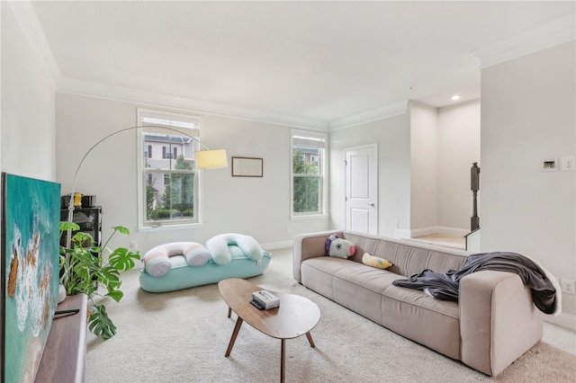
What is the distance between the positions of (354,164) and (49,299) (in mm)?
4980

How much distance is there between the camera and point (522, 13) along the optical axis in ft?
7.42

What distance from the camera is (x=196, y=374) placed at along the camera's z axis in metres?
1.79

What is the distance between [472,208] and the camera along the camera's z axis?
4457 millimetres

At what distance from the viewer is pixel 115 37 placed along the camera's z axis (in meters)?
2.56

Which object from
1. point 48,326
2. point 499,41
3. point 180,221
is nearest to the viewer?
point 48,326

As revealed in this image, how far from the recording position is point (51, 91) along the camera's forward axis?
329cm

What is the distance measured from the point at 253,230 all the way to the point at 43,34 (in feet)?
12.1

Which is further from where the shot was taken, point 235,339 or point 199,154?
point 199,154

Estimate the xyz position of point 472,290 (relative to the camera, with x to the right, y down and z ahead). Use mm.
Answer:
(1166, 630, 1771)

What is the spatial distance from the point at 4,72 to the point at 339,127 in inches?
197

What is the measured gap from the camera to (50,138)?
321 cm

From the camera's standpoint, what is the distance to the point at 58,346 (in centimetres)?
123

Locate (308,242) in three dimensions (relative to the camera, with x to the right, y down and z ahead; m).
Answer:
(0.24, 0.61, 3.36)

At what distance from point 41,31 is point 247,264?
10.0 feet

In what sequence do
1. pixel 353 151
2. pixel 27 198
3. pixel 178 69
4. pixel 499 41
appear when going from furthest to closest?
pixel 353 151 > pixel 178 69 > pixel 499 41 > pixel 27 198

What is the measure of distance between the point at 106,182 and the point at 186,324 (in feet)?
8.20

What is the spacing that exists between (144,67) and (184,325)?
2810 mm

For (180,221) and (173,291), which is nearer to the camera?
(173,291)

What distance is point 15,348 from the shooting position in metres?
0.81

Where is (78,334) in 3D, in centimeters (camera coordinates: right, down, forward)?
(-100, 68, 133)

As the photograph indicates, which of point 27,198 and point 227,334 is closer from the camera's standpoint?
point 27,198

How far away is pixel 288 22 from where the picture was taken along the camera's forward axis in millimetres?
2344
